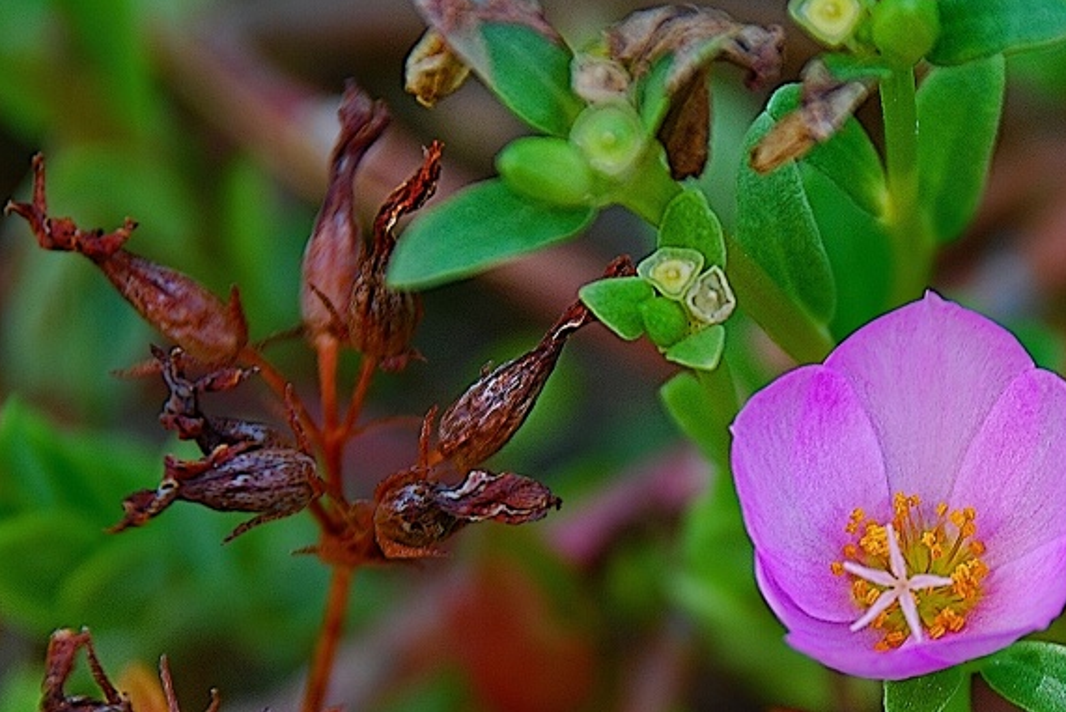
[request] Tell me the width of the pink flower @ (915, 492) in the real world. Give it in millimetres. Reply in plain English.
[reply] The span of the pink flower @ (915, 492) from edge to edge is 14mm.
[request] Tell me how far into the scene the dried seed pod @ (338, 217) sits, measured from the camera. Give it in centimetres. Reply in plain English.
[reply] From the viewpoint of this photo, the dried seed pod @ (338, 217) is 10.9cm away.
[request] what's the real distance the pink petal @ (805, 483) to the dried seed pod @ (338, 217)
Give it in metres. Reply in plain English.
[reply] Straight-line distance, the pink petal @ (805, 483) to the dried seed pod @ (338, 217): 0.021m.
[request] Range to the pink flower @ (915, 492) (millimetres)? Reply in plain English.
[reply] The camera is separated from the pink flower @ (915, 492) by 112mm.
